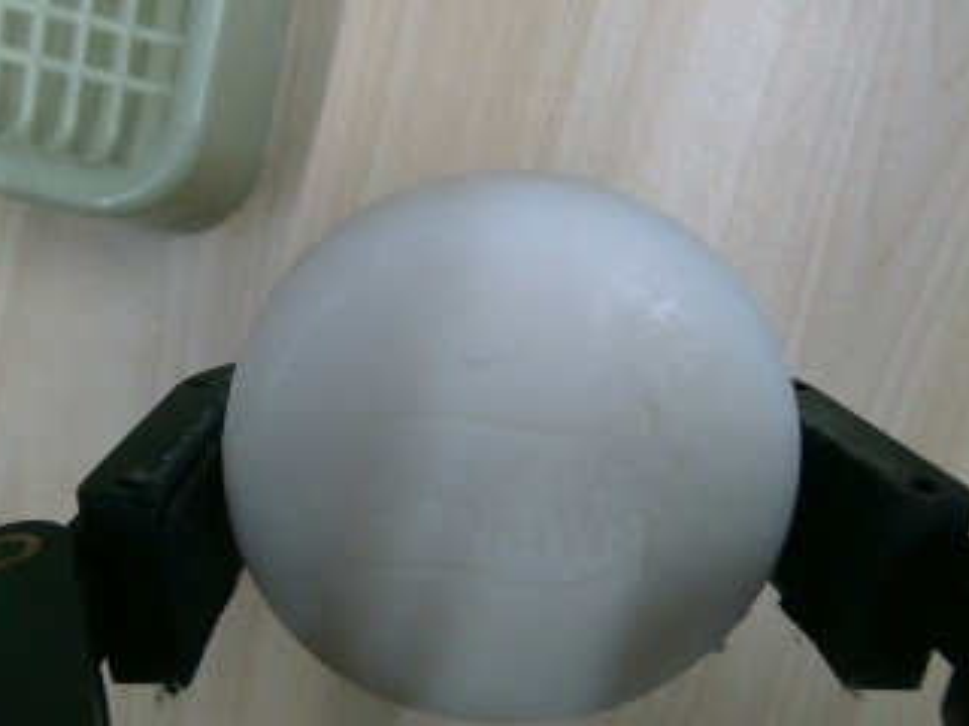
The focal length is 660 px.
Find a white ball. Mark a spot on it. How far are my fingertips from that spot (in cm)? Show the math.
Where the fingertips would meet: at (486, 407), depth: about 11.4 cm
White ball: at (513, 428), depth: about 6.6 cm
Forward = object depth - fingertip depth = 6.6 - 11.4 = -4.8 cm
Right of the fingertips: about -0.1 cm
Down from the fingertips: about -0.1 cm
Total distance = sqrt(forward^2 + right^2 + down^2) = sqrt((-4.8)^2 + (-0.1)^2 + (-0.1)^2) = 4.8 cm
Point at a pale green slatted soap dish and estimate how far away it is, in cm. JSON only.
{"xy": [80, 104], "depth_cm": 13.8}
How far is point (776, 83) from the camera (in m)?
0.142
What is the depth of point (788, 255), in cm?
14.7
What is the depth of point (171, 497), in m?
0.069
